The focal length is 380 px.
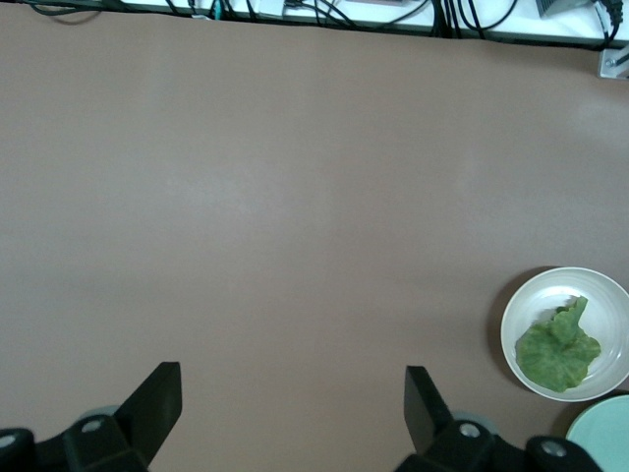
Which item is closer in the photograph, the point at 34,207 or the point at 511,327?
the point at 511,327

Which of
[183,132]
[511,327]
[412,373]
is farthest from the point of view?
[183,132]

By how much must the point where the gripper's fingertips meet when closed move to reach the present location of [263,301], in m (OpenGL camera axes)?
(-0.075, -0.035, -0.443)

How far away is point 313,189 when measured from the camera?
0.60 meters

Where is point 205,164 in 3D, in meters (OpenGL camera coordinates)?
(-0.179, 0.121, -0.609)

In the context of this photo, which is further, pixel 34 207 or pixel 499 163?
pixel 34 207

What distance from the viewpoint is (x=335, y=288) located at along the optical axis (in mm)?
599

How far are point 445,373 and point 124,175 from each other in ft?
1.98

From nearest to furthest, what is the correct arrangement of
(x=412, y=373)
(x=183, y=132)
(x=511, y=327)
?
1. (x=412, y=373)
2. (x=511, y=327)
3. (x=183, y=132)

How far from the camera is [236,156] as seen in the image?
60.5 centimetres

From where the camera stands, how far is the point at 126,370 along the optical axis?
0.63 m

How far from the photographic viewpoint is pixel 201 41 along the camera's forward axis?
23.85 inches

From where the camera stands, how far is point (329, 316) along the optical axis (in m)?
0.60

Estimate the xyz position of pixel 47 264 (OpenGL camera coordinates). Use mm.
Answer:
(-452, -40, -632)

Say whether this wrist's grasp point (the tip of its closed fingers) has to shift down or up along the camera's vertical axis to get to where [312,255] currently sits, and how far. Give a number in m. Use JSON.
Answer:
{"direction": "up", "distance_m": 0.039}

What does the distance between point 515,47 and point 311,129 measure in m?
0.33

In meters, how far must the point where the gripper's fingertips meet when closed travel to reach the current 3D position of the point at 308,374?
0.47

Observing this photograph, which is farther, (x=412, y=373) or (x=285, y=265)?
(x=285, y=265)

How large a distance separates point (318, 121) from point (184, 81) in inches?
8.98

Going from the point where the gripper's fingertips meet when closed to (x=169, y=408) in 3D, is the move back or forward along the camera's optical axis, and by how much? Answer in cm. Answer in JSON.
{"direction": "back", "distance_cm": 2.4}

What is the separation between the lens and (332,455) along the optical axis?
0.60 metres

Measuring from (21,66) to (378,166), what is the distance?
613mm

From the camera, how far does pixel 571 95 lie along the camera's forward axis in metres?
0.57

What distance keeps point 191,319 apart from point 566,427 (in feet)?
2.00

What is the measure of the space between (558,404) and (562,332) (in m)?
0.12

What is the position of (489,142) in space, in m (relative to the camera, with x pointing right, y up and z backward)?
(0.262, 0.149, -0.577)

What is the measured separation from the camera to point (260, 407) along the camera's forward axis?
61.1 cm
